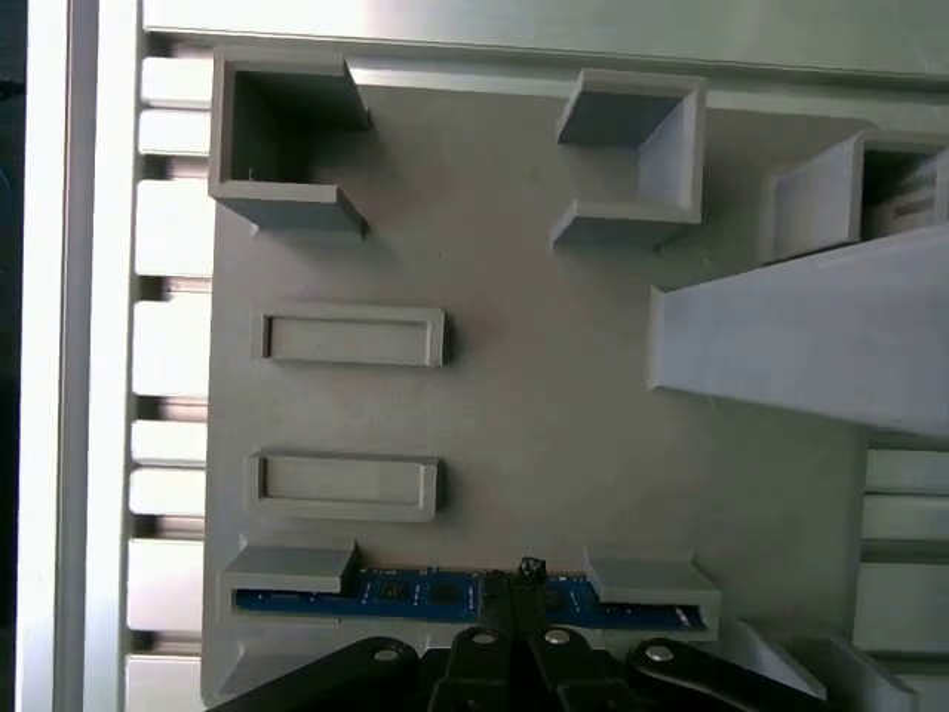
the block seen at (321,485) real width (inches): 0.8
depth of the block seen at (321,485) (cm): 18.0
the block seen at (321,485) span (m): 0.057
